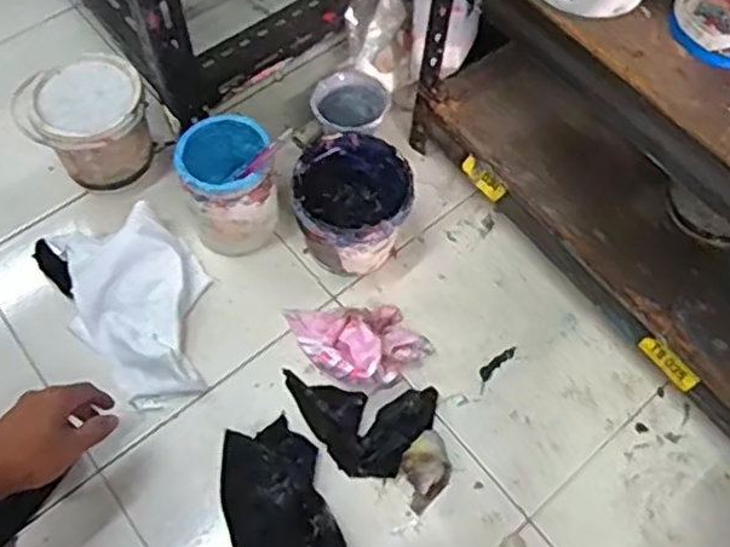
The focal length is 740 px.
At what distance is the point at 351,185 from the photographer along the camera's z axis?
87.1 cm

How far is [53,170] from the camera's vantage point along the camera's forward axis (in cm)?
94.3

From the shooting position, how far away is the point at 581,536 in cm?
75.9

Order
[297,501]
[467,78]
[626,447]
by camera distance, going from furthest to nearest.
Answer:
[467,78]
[626,447]
[297,501]

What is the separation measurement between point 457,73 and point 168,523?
0.59 m

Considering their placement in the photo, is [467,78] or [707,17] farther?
[467,78]

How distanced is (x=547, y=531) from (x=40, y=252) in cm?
63.0

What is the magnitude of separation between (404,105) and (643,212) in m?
0.33

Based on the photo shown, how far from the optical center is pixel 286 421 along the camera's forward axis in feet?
2.58

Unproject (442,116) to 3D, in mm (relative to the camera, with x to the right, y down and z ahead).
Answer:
(92, -187, 867)

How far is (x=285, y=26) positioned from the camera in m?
0.85

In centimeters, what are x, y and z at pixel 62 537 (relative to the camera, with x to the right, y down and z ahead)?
(-29.4, 25.4, 73.4)

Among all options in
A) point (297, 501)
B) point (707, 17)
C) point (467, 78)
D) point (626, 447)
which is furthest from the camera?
point (467, 78)

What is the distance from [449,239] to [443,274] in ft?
0.17

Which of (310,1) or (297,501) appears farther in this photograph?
(310,1)

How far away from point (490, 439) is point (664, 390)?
200 mm

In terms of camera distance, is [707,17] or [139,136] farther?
[139,136]

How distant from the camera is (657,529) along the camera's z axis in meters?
0.76

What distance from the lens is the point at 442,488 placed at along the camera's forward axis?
76.4 centimetres

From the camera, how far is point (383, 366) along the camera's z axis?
0.78 metres

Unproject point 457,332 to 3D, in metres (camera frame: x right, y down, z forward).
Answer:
(0.103, 0.064, 0.849)

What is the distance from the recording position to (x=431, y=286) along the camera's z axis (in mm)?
870

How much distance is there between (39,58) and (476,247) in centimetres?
71.7
